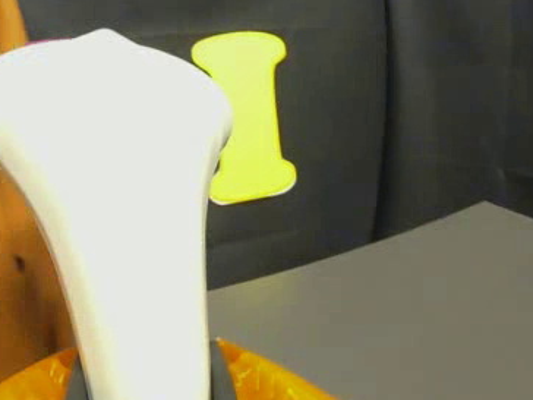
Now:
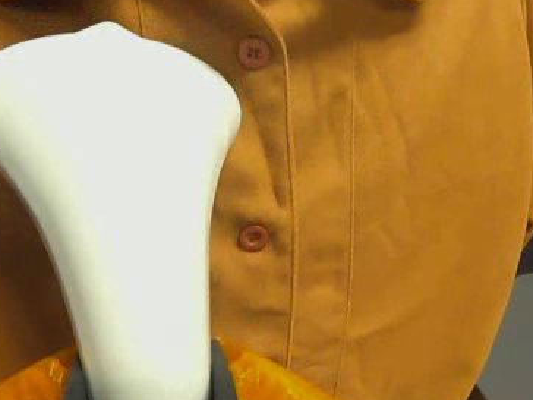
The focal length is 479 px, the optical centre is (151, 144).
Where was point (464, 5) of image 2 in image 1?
out of view
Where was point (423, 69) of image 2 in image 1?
out of view
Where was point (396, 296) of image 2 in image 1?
out of view
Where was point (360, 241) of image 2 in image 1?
out of view
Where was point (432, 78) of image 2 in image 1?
out of view
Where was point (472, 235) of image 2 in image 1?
out of view
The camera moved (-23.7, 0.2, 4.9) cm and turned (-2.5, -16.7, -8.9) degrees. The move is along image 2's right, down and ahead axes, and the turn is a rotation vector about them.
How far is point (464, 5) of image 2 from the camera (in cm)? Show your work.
In image 1: out of view, so can't triangulate
Depth by eye: about 20.7 cm
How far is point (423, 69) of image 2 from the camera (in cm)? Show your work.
In image 1: out of view, so can't triangulate
Depth by eye: about 21.1 cm
